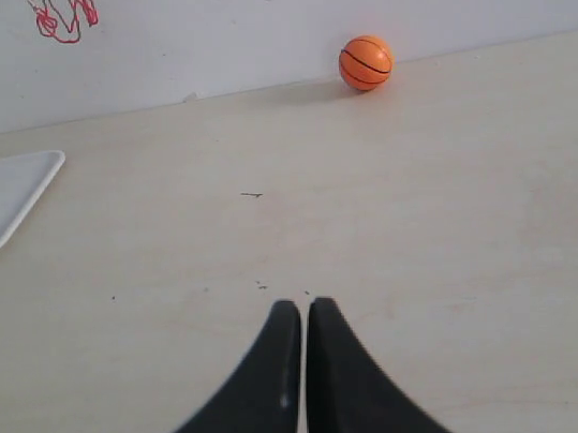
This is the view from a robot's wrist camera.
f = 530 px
* **estimated depth of the orange ball at <365, 62>:** 57.5 cm.
* **estimated depth of point <16, 179>:** 60.6 cm.
* **estimated depth of point <234, 6>:** 62.8 cm.
* **estimated depth of point <245, 56>:** 66.8 cm.
* **estimated depth of point <286, 323>:** 10.6 cm.
* **estimated depth of point <28, 194>:** 57.0 cm.
* **point <122, 81> observed depth:** 69.9 cm.
